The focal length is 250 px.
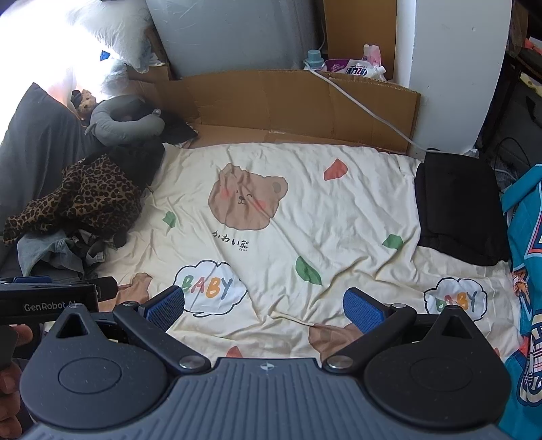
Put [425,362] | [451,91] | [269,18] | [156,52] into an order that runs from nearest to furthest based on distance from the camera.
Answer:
[425,362]
[451,91]
[269,18]
[156,52]

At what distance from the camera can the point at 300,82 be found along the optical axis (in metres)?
0.60

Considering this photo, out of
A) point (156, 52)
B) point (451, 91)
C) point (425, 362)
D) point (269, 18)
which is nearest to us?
point (425, 362)

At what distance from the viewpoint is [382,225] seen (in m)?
0.54

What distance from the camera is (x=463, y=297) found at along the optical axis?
410 millimetres

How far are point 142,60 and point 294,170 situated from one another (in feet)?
2.25

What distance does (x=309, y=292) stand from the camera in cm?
49.1

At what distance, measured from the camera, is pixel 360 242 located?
20.75 inches

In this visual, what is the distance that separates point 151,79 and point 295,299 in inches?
36.17

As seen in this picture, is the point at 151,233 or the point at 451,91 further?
the point at 151,233

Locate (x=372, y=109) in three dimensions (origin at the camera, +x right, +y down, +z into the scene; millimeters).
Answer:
(262, -314, 559)

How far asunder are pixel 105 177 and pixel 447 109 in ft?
3.08

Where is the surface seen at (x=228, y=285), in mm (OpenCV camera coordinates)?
(-94, 118, 524)

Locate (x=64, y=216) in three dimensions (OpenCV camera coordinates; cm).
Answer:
(-54.5, -3.8, 49.2)

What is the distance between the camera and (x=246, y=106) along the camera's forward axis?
29.82 inches

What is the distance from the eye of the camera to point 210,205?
649mm

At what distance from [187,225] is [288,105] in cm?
45.6

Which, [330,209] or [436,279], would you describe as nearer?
[436,279]

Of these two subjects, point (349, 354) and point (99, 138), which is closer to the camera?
point (349, 354)

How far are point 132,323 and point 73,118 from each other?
96.9cm

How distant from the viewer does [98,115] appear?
2.227 ft

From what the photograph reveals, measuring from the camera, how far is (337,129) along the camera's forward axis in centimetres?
68.6

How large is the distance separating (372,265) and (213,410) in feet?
1.66
